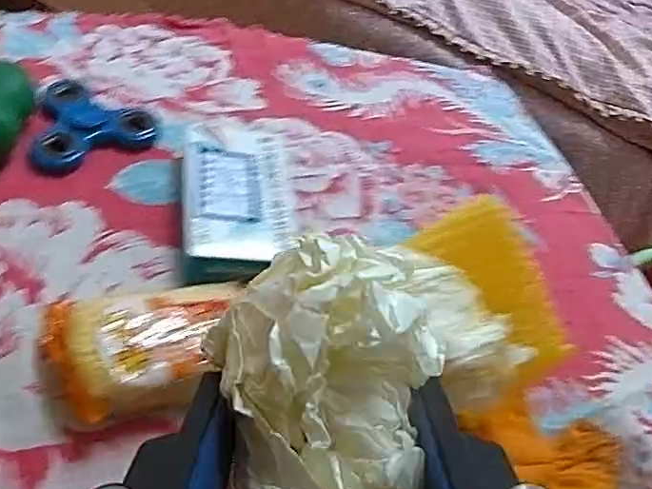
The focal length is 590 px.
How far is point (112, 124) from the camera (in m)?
0.28
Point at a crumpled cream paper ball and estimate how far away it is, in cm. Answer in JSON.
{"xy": [337, 373], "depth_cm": 9.9}
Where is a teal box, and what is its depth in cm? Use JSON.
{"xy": [232, 202], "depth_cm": 25.4}
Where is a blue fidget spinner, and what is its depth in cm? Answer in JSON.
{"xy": [89, 135], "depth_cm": 27.7}
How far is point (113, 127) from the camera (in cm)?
28.4
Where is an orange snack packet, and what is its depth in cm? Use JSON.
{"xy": [118, 354], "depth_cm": 18.3}
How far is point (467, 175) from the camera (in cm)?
36.7
